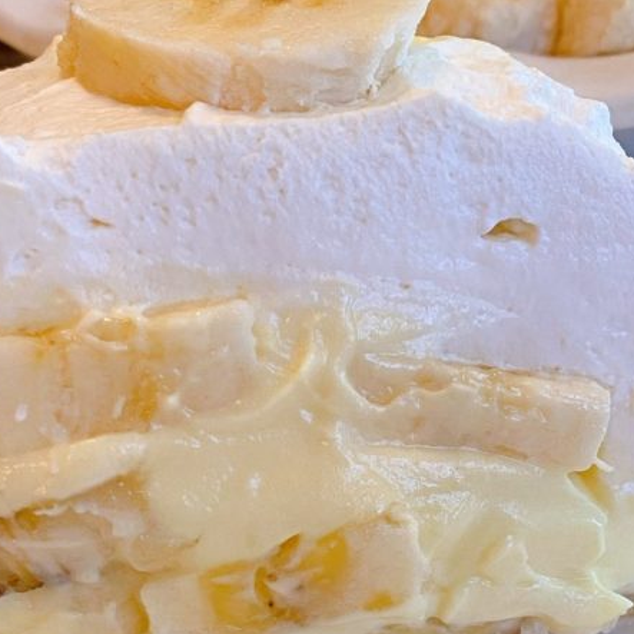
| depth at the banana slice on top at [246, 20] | 20.9 cm. |
